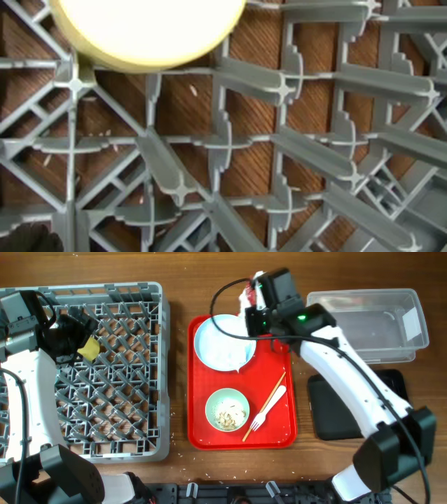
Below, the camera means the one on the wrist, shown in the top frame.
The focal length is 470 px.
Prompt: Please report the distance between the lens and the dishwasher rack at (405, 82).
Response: The depth is 21.4 cm.

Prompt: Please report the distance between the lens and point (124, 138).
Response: The depth is 24.6 cm.

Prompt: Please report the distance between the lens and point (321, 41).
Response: The depth is 27.7 cm.

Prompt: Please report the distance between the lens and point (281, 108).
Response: The depth is 26.9 cm.

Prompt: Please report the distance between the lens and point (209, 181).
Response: The depth is 27.3 cm.

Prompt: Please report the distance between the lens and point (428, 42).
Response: The depth is 29.1 cm.

